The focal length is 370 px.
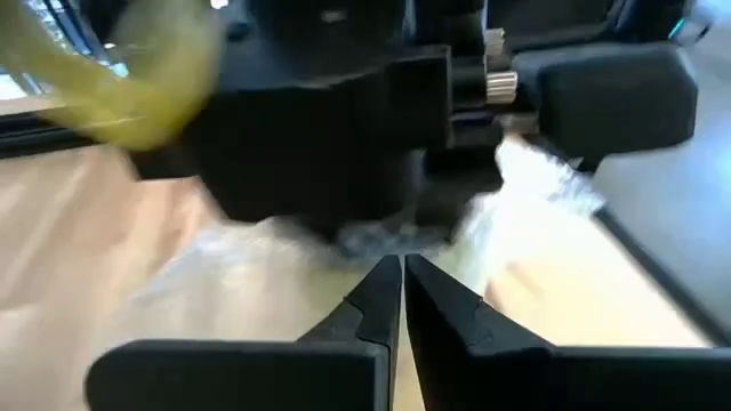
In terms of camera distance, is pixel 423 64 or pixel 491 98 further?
pixel 491 98

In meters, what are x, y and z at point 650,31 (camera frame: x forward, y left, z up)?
(0.445, -0.343, 0.216)

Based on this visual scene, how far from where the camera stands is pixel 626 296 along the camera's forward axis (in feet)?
0.77

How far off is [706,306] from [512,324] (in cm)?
24.6

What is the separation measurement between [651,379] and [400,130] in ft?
0.24

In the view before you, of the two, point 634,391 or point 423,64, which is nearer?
point 634,391

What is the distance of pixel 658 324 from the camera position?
219 millimetres

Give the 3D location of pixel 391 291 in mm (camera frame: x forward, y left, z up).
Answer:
(78, -5, -17)

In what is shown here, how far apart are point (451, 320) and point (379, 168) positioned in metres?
0.05

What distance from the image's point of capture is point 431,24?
12.9cm

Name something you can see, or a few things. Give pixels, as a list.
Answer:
- bubble wrap (537,187)

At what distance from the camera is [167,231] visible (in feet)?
1.04

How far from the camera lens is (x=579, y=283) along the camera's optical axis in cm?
24.4

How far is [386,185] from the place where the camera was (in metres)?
0.10

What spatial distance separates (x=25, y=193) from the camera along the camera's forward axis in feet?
1.24

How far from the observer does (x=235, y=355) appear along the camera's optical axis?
34mm

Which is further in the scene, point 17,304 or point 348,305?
point 17,304

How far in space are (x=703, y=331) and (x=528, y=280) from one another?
0.318 ft
